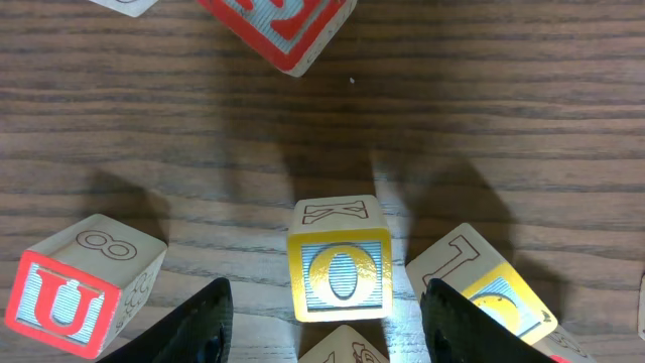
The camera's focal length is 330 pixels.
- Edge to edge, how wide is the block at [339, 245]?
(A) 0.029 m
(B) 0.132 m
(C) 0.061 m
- (A) 0.029 m
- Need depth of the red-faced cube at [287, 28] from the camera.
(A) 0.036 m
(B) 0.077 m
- (B) 0.077 m
